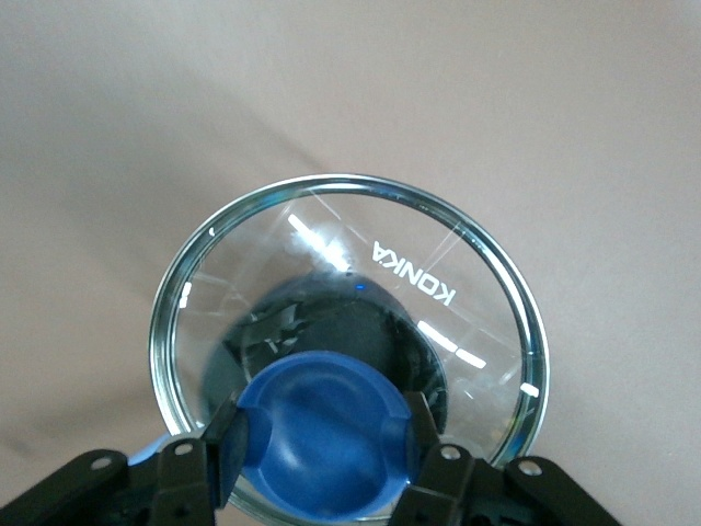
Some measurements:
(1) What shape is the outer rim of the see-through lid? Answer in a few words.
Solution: Round, like a circle
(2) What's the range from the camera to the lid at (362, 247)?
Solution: About 34.2 centimeters.
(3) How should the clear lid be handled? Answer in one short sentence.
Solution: Hold it firmly by its blue knob and set it down gently so it doesn't break.
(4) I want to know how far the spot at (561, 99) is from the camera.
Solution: About 33.0 centimeters.
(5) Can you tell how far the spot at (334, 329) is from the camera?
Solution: About 22.1 centimeters.
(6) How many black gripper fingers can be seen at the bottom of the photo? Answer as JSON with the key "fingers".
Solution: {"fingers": 2}
